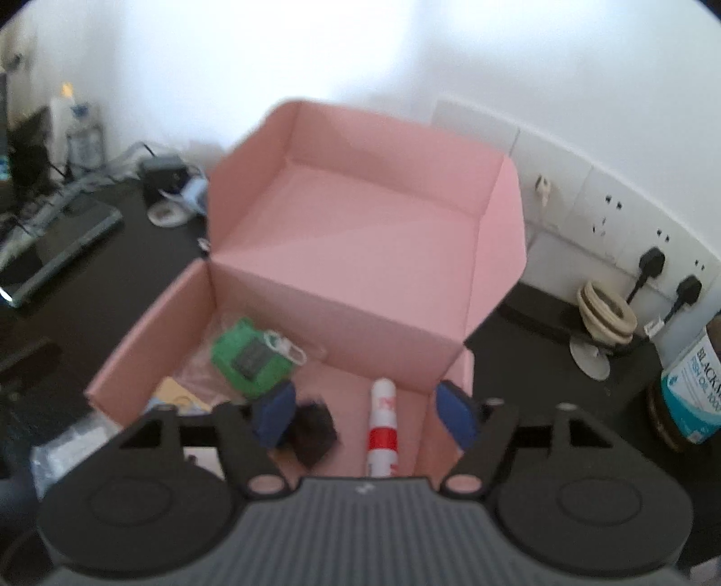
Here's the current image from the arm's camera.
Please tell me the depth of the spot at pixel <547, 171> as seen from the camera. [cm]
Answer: 27.7 cm
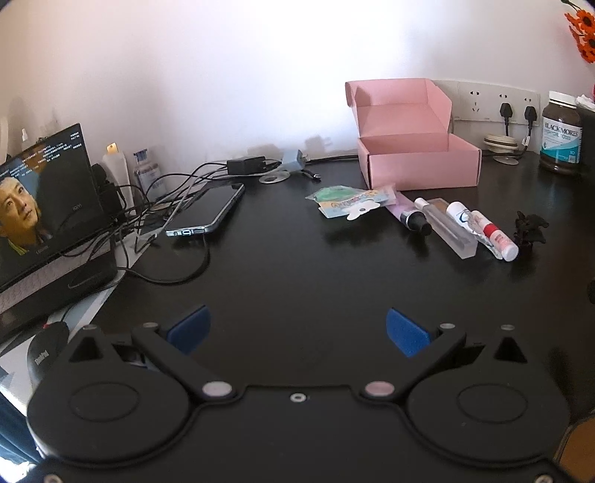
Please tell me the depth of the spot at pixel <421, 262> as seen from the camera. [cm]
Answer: 23.4 cm
